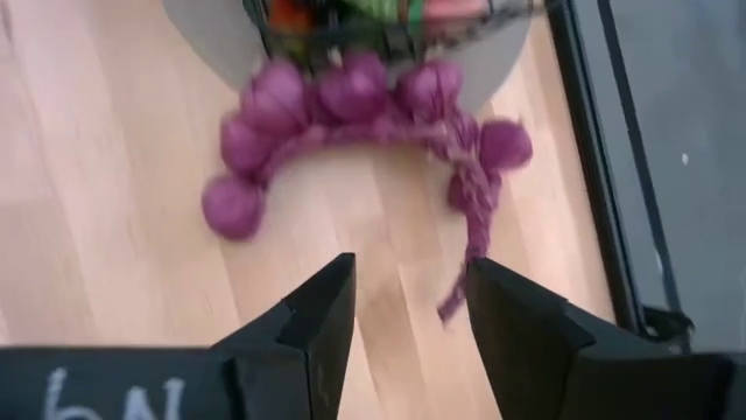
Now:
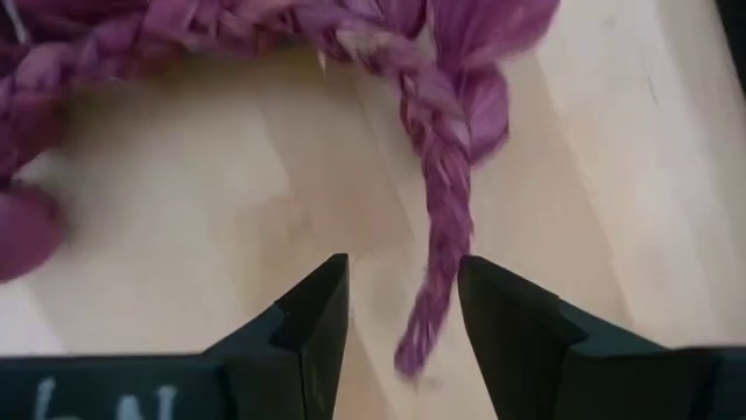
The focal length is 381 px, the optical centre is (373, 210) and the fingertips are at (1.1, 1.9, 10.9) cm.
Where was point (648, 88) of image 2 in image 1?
[553, 196]
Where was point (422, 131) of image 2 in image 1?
[470, 196]
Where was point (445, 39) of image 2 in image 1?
[485, 158]
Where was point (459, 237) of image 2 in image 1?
[485, 248]
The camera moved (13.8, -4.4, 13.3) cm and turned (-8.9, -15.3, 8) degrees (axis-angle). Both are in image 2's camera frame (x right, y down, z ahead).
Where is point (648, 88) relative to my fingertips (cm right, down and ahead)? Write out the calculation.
In image 1: (553, 196)
Lens distortion: small
Without the rotation = (553, 196) rotated by (8.9, 15.3, -8) degrees = (697, 88)
Disparity in x = 697 - 648 = 49 px
Pixels from centre = 697 - 373 = 324 px
Depth = (focal length · move right - pixels from centre · move ahead) / disparity = (381 · 13.8 - 324 · 13.3) / 49 = (5257.8 - 4309.2) / 49 = 948.6 / 49 = 19.4 cm
Right of the camera ≈ 14.2 cm
Down from the camera ≈ -6.3 cm
Offset = (right, down, depth) - fingertips = (14.2, -6.3, 19.4) - (1.1, 1.9, 10.9) = (13.1, -8.2, 8.5) cm
If I closed now, would that point be between the fingertips? no
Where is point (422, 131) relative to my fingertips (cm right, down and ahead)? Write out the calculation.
In image 1: (470, 196)
Lens distortion: small
Without the rotation = (470, 196) rotated by (8.9, 15.3, -8) degrees = (585, 107)
Disparity in x = 585 - 422 = 163 px
Pixels from centre = 585 - 373 = 212 px
Depth = (focal length · move right - pixels from centre · move ahead) / disparity = (381 · 13.8 - 212 · 13.3) / 163 = (5257.8 - 2819.6) / 163 = 2438.2 / 163 = 15.0 cm
Right of the camera = (x - centre x) · depth / focal length = (422 - 373) · 15.0 / 381 = 1.9 cm
Down from the camera = (y - centre y) · depth / focal length = (131 - 210) · 15.0 / 381 = -3.1 cm
Offset = (right, down, depth) - fingertips = (1.9, -3.1, 15.0) - (1.1, 1.9, 10.9) = (0.8, -5.0, 4.1) cm
If I closed now, would that point be between the fingertips? no
